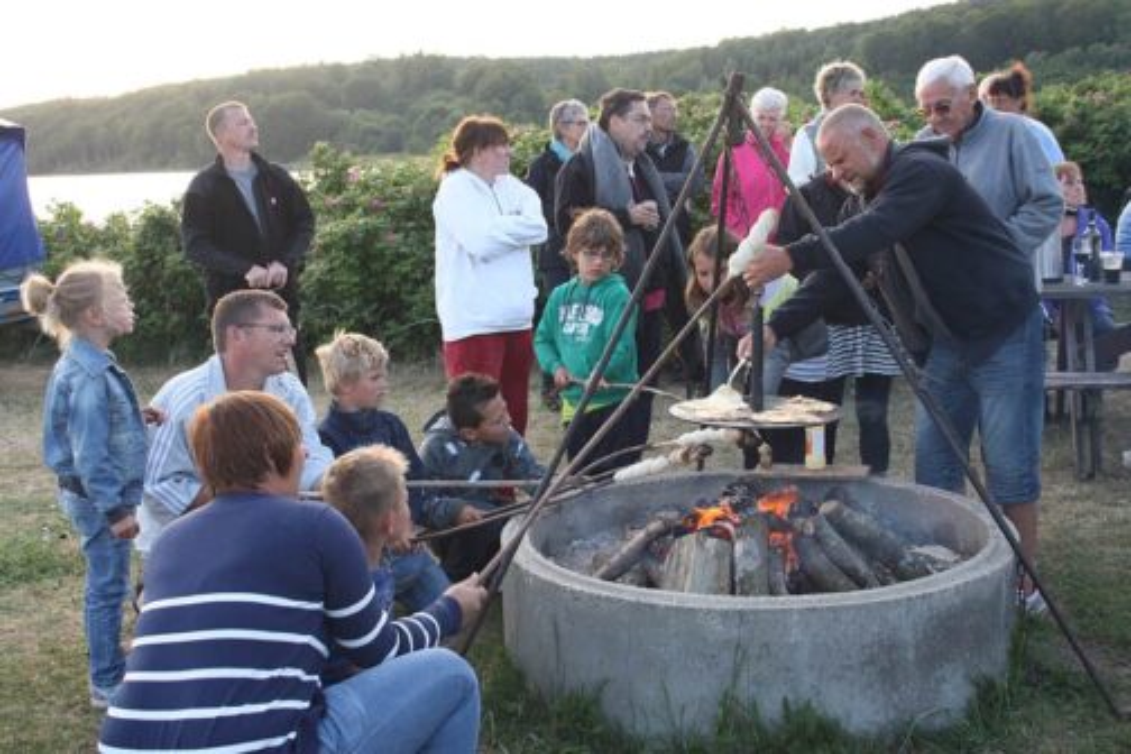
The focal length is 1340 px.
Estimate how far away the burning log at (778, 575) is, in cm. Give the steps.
Edge pixels: (773, 549), (777, 596)
Real size ≈ 15.6 cm
Apparent size = √((777 − 773)² + (596 − 549)²) = 47 px
Distance from the camera = focal length × real size / apparent size = 1340 × 15.6 / 47 = 444.8 cm
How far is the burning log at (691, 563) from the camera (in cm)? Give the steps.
Edge pixels: (662, 564), (732, 564)
Real size ≈ 22.7 cm
Apparent size = 732 − 662 = 70 px
Distance from the camera = focal length × real size / apparent size = 1340 × 22.7 / 70 = 434.5 cm
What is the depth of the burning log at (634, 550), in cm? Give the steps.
Edge pixels: (601, 579), (677, 512)
Real size ≈ 35.2 cm
Apparent size = √((677 − 601)² + (579 − 512)²) = 101 px
Distance from the camera = focal length × real size / apparent size = 1340 × 35.2 / 101 = 467.0 cm
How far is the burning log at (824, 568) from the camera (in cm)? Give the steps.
Edge pixels: (797, 534), (848, 591)
Real size ≈ 25.3 cm
Apparent size = √((848 − 797)² + (591 − 534)²) = 76 px
Distance from the camera = focal length × real size / apparent size = 1340 × 25.3 / 76 = 446.1 cm
